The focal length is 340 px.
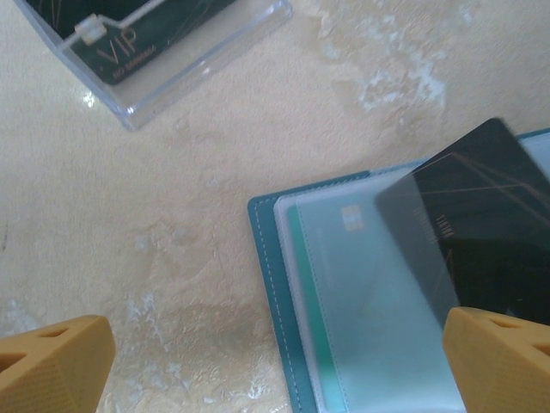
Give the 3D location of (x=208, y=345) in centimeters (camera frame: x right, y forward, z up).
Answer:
(-2.9, 15.1, -6.4)

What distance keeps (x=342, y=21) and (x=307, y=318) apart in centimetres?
14.8

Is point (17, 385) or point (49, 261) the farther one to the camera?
point (49, 261)

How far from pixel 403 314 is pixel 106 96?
0.177 metres

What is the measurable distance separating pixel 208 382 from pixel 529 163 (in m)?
0.149

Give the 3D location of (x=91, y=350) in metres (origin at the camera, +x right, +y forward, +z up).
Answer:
(-0.047, 0.086, -0.038)

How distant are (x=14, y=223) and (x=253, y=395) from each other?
0.146 m

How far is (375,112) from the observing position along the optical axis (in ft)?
0.534

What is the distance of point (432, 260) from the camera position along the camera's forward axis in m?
0.135

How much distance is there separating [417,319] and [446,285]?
18mm

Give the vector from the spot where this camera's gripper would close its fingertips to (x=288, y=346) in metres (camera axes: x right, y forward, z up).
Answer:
(0.006, 0.050, -0.027)

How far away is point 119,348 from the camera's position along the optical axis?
0.155 metres

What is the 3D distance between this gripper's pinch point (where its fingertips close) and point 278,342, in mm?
59

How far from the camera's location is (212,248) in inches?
6.24

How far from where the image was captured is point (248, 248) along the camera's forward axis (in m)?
0.158

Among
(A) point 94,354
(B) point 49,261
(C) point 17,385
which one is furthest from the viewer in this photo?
(B) point 49,261

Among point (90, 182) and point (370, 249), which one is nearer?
point (370, 249)

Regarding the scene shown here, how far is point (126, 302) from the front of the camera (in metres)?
0.158

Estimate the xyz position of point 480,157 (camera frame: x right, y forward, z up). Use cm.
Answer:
(7.2, 11.4, 1.6)

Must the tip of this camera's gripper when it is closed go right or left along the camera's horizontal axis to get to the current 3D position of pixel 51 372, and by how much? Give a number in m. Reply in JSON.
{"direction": "left", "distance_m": 0.048}

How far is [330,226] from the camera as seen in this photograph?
14.6 centimetres

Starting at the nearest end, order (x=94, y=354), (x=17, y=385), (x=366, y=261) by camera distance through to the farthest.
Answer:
(x=17, y=385) < (x=94, y=354) < (x=366, y=261)

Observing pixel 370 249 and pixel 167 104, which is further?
pixel 167 104

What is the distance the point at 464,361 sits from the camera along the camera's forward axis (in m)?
0.084

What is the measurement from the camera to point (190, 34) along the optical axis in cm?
17.5

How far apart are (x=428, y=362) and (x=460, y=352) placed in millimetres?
56

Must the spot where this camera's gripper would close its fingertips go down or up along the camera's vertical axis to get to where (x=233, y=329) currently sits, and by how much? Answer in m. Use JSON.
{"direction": "down", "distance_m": 0.022}
